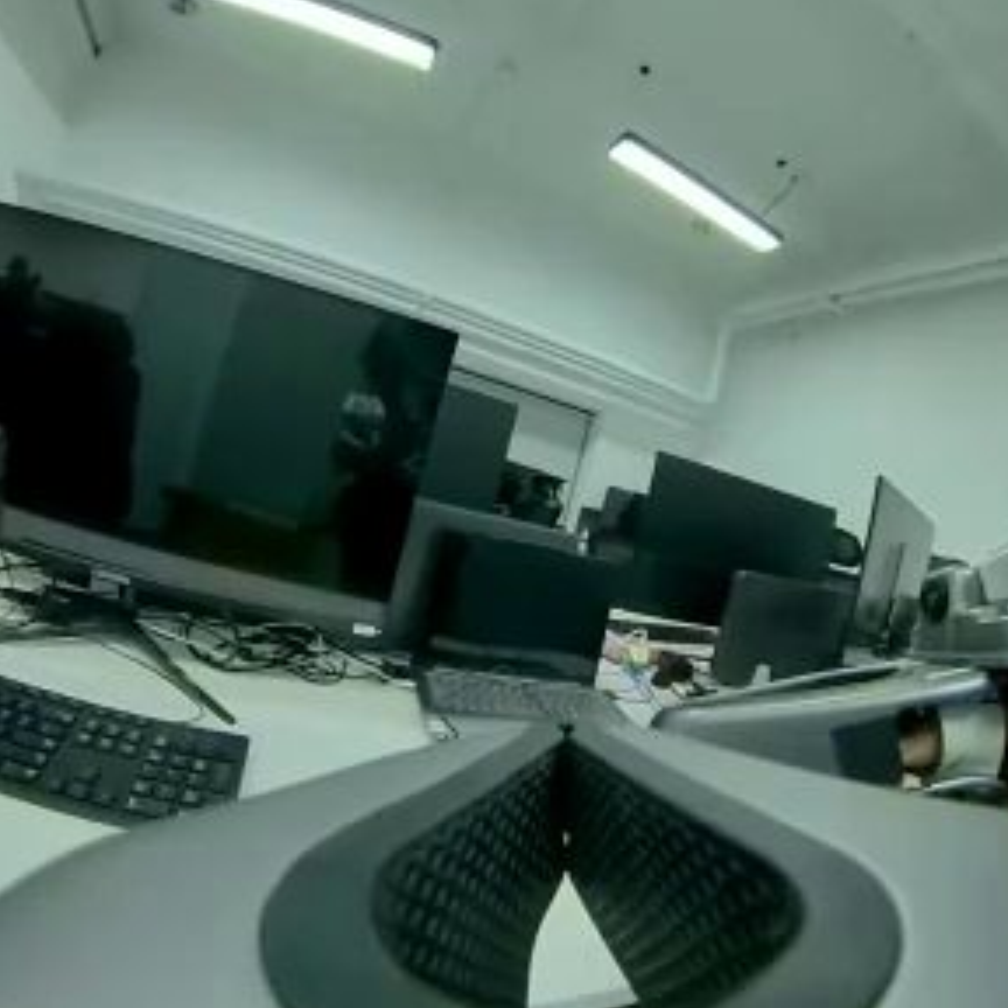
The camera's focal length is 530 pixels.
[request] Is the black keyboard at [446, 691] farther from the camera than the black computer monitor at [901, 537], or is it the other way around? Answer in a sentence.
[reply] Seen from the camera, of the black keyboard at [446, 691] and the black computer monitor at [901, 537] the further one is the black computer monitor.
